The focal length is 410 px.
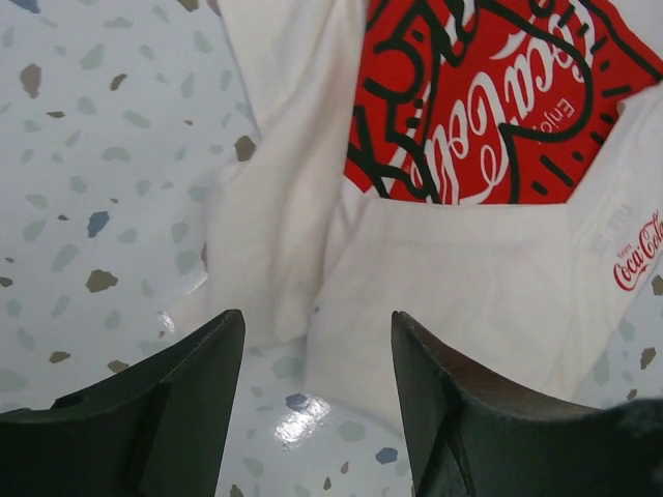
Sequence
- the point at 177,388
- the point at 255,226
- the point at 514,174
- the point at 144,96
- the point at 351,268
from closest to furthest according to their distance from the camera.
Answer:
the point at 177,388 → the point at 255,226 → the point at 351,268 → the point at 144,96 → the point at 514,174

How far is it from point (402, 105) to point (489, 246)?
123 mm

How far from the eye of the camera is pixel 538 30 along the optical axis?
305 mm

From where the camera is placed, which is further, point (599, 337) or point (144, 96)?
point (599, 337)

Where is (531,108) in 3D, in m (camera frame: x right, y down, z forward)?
(0.147, -0.109, 0.304)

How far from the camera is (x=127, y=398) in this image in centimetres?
7.2

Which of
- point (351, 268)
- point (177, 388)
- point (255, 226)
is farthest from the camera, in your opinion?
point (351, 268)

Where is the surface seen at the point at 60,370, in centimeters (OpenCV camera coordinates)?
(-18.3, 7.8, 26.3)

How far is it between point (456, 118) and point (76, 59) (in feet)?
0.867

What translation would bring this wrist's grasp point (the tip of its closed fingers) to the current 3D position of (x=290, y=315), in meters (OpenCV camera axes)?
(-0.024, 0.019, 0.128)

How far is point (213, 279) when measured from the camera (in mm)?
237

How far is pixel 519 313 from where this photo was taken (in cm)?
30.1

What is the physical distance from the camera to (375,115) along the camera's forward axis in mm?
245

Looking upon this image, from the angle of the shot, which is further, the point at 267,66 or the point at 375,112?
the point at 267,66

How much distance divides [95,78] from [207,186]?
0.341ft

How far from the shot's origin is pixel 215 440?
0.115 metres

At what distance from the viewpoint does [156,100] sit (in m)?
0.274

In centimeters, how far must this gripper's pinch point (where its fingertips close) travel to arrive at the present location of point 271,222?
10.3

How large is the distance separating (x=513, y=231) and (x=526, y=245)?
0.015 m

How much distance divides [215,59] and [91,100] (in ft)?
0.287

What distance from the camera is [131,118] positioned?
10.68 inches

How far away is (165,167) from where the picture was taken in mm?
273

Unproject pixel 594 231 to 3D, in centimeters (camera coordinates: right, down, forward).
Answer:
(19.8, -1.6, 30.9)

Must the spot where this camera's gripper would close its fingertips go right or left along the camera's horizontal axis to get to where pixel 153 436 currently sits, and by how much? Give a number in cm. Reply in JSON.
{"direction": "left", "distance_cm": 2.6}

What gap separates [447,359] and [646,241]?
309mm

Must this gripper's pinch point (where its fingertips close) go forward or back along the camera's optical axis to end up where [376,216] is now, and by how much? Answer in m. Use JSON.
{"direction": "forward", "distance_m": 0.101}

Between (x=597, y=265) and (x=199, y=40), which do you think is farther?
(x=597, y=265)
